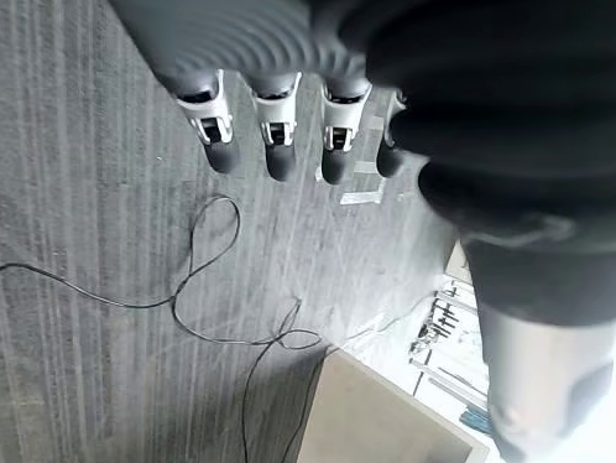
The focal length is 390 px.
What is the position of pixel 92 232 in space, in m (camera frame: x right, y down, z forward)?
(-0.368, 0.002, 0.693)

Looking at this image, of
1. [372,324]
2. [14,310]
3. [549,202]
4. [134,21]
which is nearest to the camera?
[549,202]

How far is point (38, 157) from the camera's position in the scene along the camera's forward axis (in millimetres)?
596

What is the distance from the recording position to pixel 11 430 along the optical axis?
71.2 cm

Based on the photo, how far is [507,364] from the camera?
0.09 metres

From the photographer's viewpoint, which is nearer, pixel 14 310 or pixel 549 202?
pixel 549 202

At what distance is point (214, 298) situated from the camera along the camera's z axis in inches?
38.38

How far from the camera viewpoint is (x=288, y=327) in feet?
4.26

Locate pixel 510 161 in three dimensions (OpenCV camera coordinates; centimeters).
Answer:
(3.2, -1.1, 5.9)

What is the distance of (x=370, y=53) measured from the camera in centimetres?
7.3

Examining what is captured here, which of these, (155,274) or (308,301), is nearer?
(155,274)

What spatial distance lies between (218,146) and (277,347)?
3.932 feet

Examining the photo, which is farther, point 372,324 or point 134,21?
point 372,324

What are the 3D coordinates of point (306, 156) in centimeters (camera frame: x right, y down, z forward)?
(-0.5, -19.9, 103.2)

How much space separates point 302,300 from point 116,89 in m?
0.85

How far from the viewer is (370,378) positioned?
1492 millimetres

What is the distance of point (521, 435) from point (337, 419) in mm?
1688

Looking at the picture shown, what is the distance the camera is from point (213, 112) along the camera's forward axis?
0.14 metres

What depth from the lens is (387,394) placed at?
4.757 feet

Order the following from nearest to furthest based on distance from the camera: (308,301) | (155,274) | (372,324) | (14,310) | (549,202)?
(549,202)
(14,310)
(155,274)
(308,301)
(372,324)

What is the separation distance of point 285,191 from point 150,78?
0.43 meters

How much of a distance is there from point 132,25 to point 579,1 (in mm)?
85

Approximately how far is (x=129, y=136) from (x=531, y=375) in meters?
0.71
